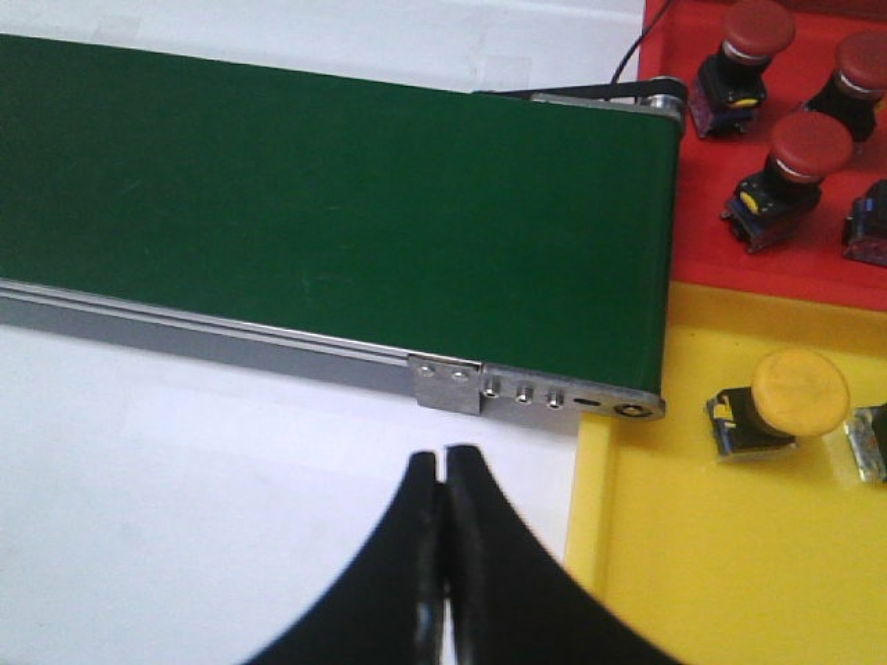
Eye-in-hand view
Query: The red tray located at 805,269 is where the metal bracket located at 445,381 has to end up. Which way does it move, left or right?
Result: right
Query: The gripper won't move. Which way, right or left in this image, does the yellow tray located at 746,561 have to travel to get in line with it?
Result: left
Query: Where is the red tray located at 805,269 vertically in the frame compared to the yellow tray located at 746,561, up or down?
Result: up
